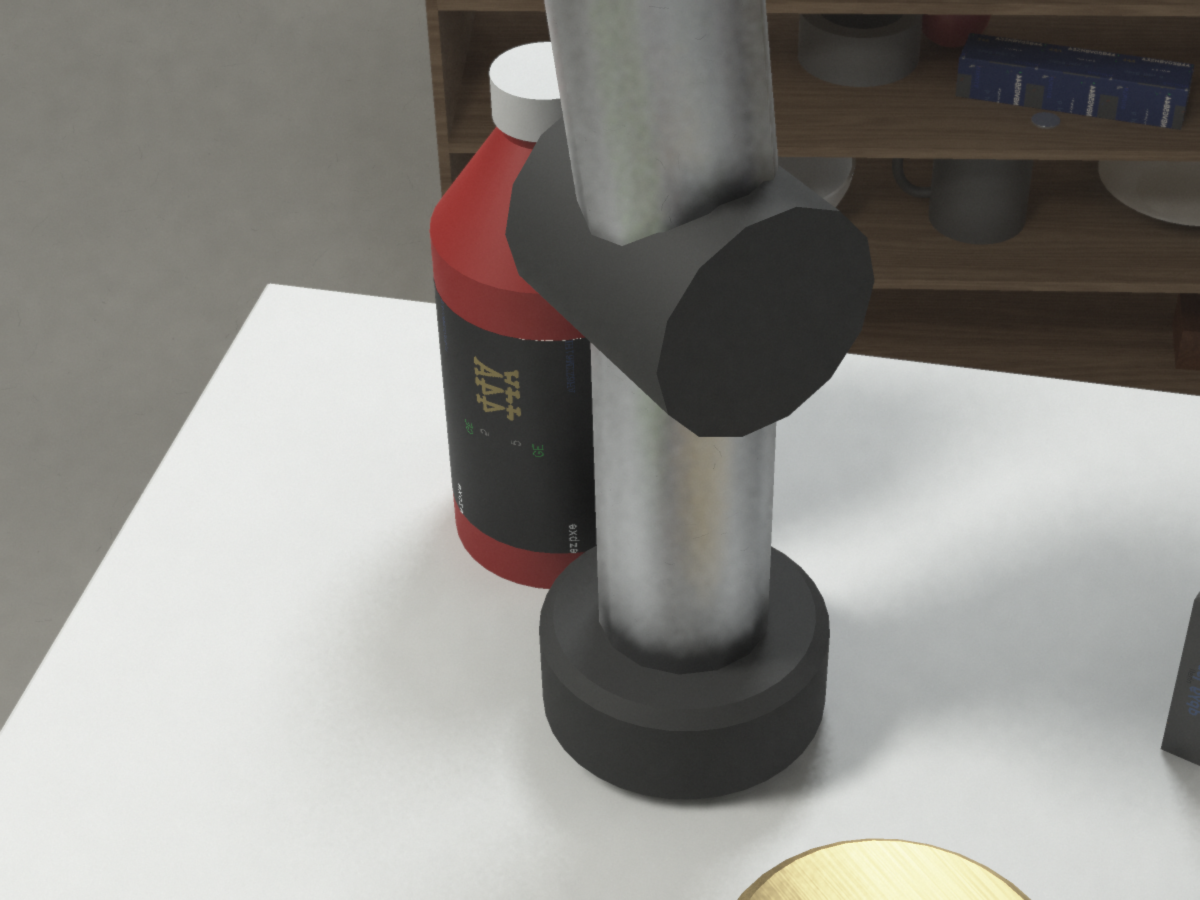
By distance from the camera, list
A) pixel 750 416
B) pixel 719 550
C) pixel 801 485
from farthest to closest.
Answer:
pixel 801 485, pixel 719 550, pixel 750 416

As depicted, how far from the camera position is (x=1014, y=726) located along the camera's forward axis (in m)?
0.584

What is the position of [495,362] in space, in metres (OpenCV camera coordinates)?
(-0.029, -0.024, 0.579)

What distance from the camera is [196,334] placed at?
2.263 metres

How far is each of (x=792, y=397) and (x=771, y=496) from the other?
47 mm

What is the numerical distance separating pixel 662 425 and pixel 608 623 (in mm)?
80

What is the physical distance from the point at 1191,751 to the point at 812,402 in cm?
18.3

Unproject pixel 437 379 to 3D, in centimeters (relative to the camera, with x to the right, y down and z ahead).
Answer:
(-5.5, -2.4, 70.9)

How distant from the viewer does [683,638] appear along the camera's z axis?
545 mm

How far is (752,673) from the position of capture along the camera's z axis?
0.553 metres

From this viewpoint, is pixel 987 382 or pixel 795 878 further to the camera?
pixel 987 382

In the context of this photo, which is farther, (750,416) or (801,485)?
(801,485)

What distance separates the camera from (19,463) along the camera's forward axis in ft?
6.904

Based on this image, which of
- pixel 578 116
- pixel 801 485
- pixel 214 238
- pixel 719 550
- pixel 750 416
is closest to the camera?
pixel 578 116

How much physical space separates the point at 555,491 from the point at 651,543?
0.083 m

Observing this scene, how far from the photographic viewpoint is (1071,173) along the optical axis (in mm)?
1961

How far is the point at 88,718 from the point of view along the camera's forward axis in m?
0.593

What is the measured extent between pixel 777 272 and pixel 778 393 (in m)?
0.035

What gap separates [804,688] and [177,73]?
228.5cm

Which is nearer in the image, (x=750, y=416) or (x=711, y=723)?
(x=750, y=416)

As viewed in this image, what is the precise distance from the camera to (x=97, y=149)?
2.555m

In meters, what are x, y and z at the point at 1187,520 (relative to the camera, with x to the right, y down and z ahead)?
(0.181, 0.022, 0.647)

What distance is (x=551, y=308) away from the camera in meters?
0.562
